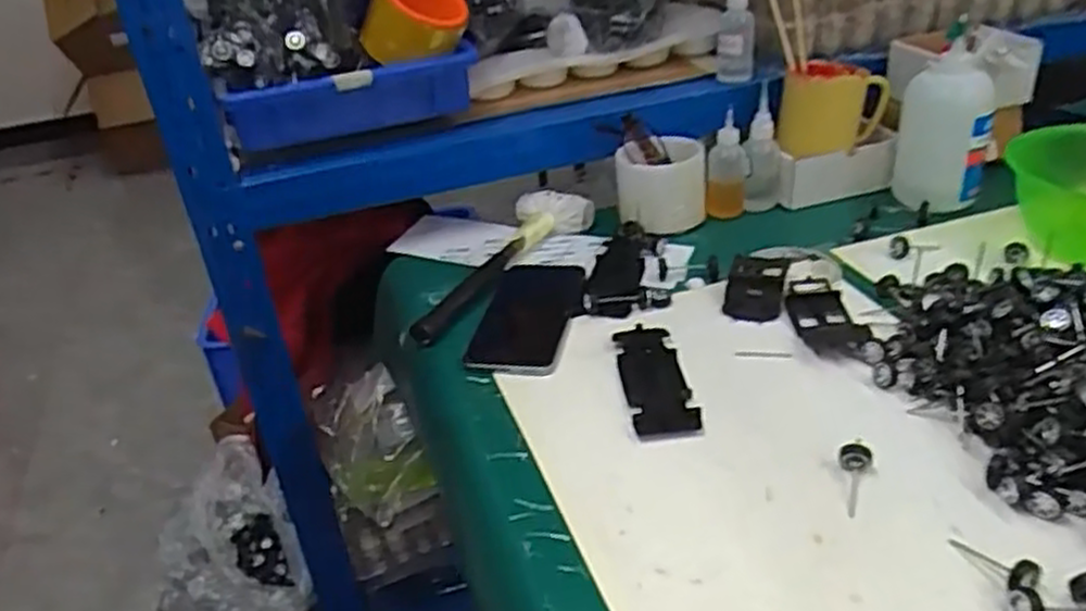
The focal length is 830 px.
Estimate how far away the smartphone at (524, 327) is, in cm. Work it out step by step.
Edge pixels: (464, 365), (582, 270)
True size across the view ≈ 13.1 cm
Size in pixels = √((582 - 464)² + (365 - 270)²) = 151 px
Distance = focal length × true size / size in pixels = 830 × 13.1 / 151 = 72.0 cm
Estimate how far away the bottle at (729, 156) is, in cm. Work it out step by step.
Edge pixels: (731, 106), (726, 219)
True size across the view ≈ 11.3 cm
Size in pixels = √((731 - 726)² + (219 - 106)²) = 113 px
Distance = focal length × true size / size in pixels = 830 × 11.3 / 113 = 83.0 cm
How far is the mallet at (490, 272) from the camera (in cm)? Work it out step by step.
Edge pixels: (419, 345), (568, 196)
True size across the view ≈ 20.0 cm
Size in pixels = √((568 - 419)² + (345 - 196)²) = 211 px
Distance = focal length × true size / size in pixels = 830 × 20.0 / 211 = 78.7 cm
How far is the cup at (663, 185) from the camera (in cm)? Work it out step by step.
Edge pixels: (660, 136), (660, 234)
True size across the view ≈ 9.9 cm
Size in pixels = 234 - 136 = 98 px
Distance = focal length × true size / size in pixels = 830 × 9.9 / 98 = 83.8 cm
